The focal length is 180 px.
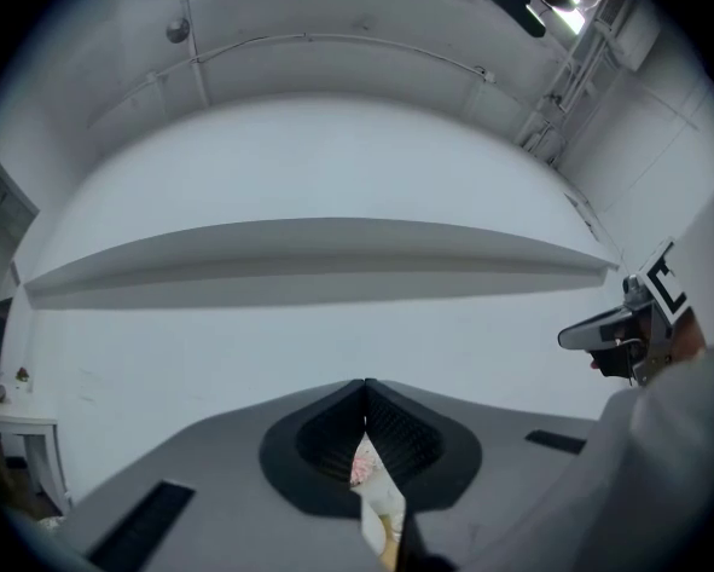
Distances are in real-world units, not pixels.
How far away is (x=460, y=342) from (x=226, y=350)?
2.180 feet

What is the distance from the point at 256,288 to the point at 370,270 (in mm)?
346

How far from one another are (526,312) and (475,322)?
0.302m

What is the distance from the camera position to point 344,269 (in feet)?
1.827

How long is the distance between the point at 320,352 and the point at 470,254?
62.5 centimetres

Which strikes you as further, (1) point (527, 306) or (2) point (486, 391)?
(1) point (527, 306)

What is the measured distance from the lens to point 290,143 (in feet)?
1.902

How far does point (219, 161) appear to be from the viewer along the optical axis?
50.6 cm

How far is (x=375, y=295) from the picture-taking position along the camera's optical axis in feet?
1.737

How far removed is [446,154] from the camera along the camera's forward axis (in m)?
0.693

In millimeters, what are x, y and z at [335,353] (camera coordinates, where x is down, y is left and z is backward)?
(172, 55, -442)

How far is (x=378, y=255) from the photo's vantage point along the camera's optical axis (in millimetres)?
590

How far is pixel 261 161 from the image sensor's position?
0.509 metres

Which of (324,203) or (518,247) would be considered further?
(518,247)

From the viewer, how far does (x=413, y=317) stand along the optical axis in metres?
0.514

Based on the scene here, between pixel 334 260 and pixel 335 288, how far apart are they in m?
0.096

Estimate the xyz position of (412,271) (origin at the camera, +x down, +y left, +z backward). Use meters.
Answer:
(-0.049, -0.183, -0.585)

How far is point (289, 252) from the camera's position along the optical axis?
52.0 cm

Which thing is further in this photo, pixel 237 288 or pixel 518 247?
pixel 518 247

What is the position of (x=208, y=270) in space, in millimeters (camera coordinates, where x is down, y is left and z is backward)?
(-54, 480, -496)

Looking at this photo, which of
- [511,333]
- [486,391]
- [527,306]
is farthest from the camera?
[527,306]

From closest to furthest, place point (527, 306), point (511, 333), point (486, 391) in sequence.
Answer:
point (486, 391), point (511, 333), point (527, 306)

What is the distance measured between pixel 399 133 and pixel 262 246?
31.96 inches
